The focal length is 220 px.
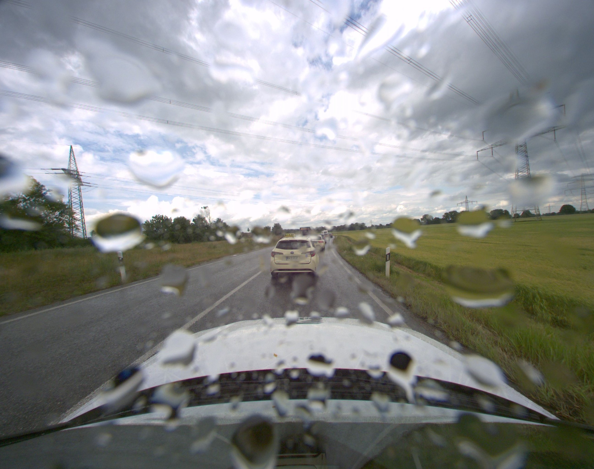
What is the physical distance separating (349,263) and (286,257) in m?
5.04

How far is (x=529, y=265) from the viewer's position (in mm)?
10513

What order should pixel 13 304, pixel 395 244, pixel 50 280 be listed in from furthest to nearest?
pixel 395 244
pixel 50 280
pixel 13 304

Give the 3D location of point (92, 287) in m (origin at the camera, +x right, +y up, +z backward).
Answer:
(-6.44, -1.67, -6.86)

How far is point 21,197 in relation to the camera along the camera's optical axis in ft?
114

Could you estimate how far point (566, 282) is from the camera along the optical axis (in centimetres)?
716

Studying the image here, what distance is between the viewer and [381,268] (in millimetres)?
8238

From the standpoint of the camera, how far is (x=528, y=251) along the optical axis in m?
15.2

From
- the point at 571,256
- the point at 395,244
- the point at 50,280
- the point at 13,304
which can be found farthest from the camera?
the point at 395,244

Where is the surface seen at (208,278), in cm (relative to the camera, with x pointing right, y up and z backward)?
(-338, -163, -807)

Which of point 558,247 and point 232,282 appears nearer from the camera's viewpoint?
point 232,282

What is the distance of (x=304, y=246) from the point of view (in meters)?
7.44

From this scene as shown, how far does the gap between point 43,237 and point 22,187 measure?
8960mm

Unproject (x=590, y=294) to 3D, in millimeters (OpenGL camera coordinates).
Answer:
(7583, -1580, -5822)

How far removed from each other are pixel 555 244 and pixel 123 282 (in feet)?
99.6

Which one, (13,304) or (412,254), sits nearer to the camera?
(13,304)

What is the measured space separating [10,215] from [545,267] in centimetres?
5837

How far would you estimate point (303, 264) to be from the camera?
7.23m

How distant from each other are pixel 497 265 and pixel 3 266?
34.0m

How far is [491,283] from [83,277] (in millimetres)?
16895

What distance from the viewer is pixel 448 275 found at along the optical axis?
32.6 feet

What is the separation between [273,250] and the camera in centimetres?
750

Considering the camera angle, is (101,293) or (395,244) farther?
(395,244)
